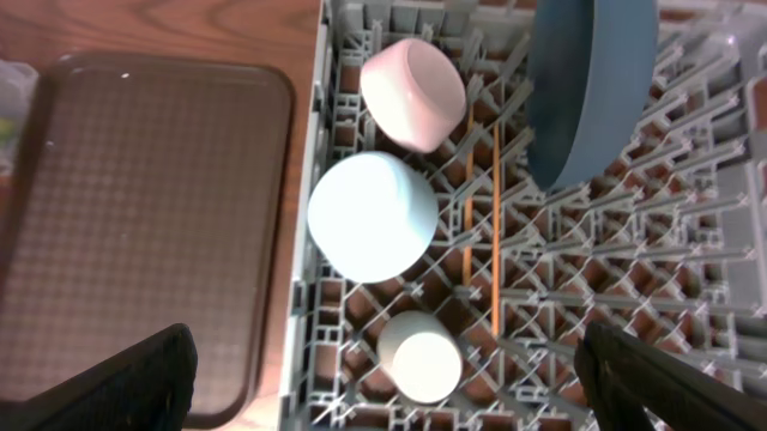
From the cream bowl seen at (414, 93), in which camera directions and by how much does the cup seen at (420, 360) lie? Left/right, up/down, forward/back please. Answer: 0.1 inches to the right, 9.3 inches down and 1.2 inches back
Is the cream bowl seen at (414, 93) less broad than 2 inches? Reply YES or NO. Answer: NO
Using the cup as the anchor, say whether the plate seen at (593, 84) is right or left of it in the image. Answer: Right
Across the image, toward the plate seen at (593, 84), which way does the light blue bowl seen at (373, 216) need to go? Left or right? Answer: Right
